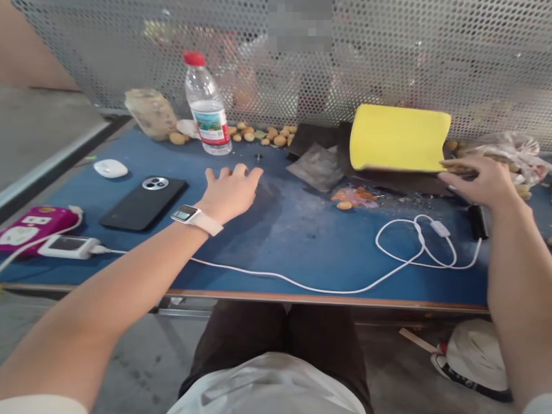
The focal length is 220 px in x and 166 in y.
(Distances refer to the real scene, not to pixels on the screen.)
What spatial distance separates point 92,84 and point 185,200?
1.566 feet

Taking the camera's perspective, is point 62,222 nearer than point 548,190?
Yes

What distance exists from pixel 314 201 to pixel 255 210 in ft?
0.395

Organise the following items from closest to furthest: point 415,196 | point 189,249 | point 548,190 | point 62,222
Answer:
1. point 189,249
2. point 62,222
3. point 415,196
4. point 548,190

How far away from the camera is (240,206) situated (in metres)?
0.367

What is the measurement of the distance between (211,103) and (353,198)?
366 millimetres

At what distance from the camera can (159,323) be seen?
37.29 inches

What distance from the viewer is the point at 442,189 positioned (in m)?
0.455

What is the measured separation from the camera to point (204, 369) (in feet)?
1.346

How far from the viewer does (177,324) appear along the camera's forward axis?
0.954 meters

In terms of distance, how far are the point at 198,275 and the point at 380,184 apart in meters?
0.433

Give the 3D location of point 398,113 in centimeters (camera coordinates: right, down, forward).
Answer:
(27.0, -27.1, 50.3)

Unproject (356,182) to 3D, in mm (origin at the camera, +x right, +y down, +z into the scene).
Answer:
(179, -71, 488)

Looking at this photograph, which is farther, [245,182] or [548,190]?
[548,190]

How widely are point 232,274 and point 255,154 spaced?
0.383 m

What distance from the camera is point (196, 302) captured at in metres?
1.043

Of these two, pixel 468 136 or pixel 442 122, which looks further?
pixel 468 136

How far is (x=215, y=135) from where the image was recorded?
505mm

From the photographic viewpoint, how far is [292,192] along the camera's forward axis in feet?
1.499

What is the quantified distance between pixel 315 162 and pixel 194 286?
391mm

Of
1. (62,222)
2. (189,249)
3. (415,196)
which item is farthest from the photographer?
(415,196)

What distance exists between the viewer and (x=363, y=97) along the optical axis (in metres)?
0.566

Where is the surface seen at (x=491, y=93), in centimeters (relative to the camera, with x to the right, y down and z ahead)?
(49.2, -34.3, 51.4)
